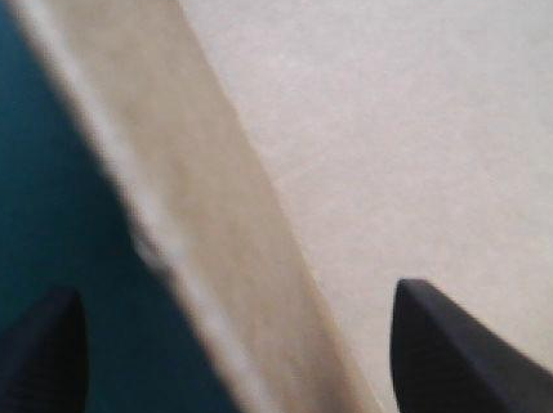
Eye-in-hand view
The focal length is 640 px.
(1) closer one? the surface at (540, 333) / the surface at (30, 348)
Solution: the surface at (30, 348)
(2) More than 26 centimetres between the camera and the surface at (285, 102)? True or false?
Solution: false
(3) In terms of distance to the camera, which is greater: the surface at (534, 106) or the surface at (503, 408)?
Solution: the surface at (534, 106)
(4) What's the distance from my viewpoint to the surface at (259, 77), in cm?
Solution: 15.8 centimetres
